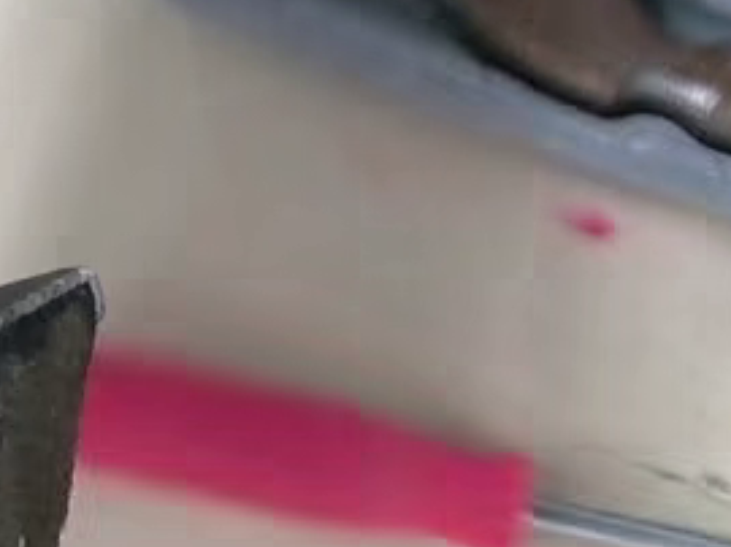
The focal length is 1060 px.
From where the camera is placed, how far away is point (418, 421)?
18.0 centimetres

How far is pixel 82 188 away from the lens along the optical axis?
0.182m

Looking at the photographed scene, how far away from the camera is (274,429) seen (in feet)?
0.584

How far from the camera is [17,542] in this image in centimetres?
7.8

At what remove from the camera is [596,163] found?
17.4 cm

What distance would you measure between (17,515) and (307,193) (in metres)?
0.111

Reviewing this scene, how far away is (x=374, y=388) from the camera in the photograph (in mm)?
180

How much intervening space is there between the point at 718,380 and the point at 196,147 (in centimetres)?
9.8

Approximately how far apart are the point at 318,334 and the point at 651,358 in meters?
0.057

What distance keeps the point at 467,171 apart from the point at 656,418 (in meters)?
0.053

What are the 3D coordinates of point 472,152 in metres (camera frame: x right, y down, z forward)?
(0.018, -0.021, 0.186)

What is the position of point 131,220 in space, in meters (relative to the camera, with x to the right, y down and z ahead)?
(-0.040, -0.009, 0.182)

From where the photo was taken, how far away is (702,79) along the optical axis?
172 millimetres

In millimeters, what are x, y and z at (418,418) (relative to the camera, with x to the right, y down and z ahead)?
(9, 24, 180)

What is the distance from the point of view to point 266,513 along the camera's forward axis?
0.580ft

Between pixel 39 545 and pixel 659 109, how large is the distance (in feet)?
0.410

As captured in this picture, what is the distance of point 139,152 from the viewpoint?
183mm

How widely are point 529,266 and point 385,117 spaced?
36 mm
